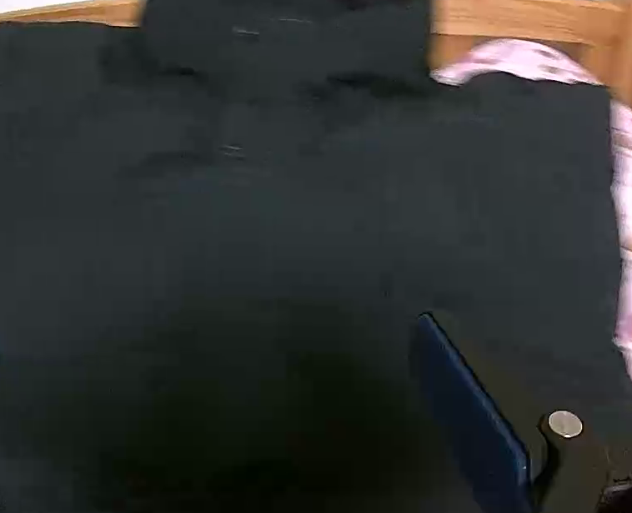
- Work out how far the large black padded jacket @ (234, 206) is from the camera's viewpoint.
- 276 millimetres
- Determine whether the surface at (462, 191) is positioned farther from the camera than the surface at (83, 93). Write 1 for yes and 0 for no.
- 0
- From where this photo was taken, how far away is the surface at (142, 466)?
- 186 millimetres
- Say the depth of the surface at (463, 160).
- 304 millimetres
